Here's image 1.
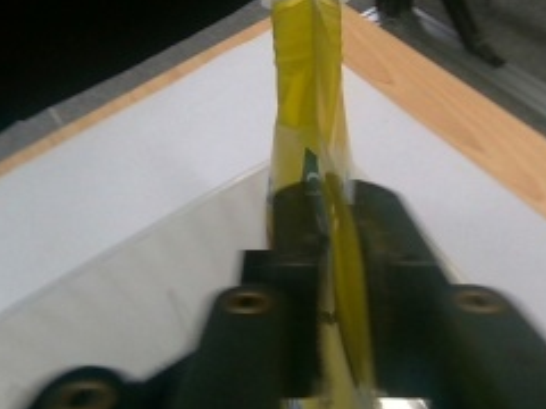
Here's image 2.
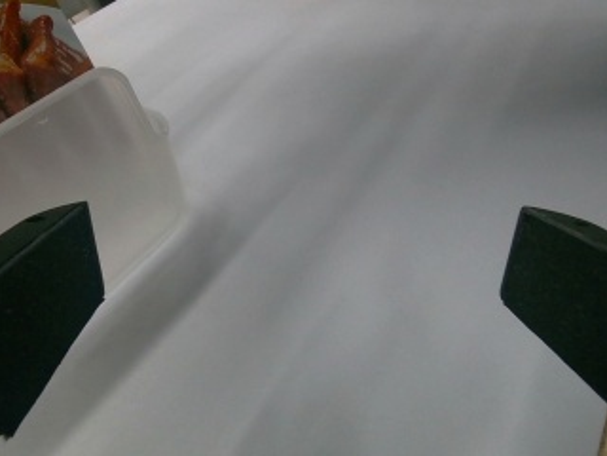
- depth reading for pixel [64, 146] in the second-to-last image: 382mm.
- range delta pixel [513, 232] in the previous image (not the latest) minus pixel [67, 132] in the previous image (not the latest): -130mm.
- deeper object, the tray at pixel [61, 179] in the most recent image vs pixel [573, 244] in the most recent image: The tray at pixel [61, 179] in the most recent image.
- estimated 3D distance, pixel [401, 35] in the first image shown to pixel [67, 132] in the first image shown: 1191mm.
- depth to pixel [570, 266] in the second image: 78mm.
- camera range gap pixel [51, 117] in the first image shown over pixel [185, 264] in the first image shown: 1081mm.
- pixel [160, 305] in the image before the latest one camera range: 231mm.
